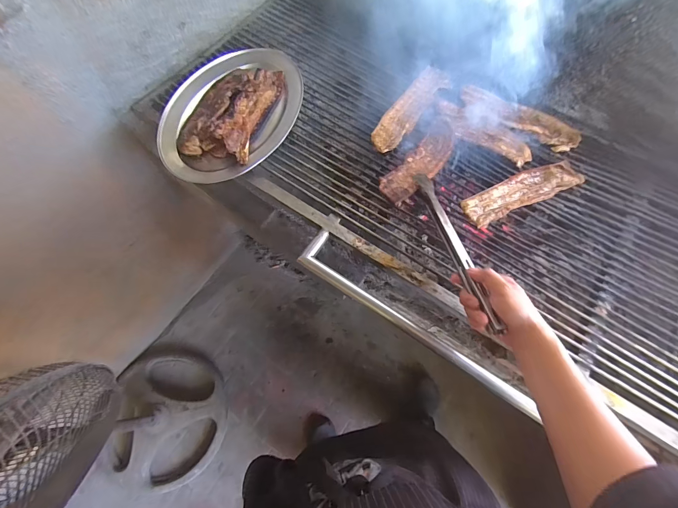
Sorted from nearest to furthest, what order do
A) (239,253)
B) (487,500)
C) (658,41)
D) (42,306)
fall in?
(487,500), (658,41), (42,306), (239,253)

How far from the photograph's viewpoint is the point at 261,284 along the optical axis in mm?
1540

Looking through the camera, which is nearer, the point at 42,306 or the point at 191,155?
the point at 191,155

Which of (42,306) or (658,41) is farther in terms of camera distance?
(42,306)

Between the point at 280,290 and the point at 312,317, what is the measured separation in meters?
0.201

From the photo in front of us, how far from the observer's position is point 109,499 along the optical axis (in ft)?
4.056

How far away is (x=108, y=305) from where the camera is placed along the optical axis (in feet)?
3.687

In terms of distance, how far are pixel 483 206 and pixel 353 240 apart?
27.4 centimetres

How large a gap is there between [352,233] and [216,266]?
43.15 inches

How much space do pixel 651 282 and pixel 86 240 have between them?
53.91 inches

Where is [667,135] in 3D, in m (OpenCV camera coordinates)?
(0.695, -0.251, 0.680)

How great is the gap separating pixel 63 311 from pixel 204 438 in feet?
2.301

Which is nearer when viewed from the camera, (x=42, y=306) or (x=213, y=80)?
(x=213, y=80)

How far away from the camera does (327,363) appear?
140.8 centimetres

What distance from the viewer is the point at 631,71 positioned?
64.0 centimetres

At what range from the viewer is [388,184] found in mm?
651

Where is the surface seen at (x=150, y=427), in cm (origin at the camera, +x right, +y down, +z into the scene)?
(-69.9, 64.5, 119.4)

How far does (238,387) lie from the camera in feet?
4.458

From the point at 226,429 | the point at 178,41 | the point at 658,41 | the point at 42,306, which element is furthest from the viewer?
the point at 226,429

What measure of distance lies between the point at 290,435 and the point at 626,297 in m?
1.186

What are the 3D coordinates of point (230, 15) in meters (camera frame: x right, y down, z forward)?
(-0.273, -0.601, 0.811)

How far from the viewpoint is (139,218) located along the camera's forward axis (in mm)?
1019

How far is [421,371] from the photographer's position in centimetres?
137.6
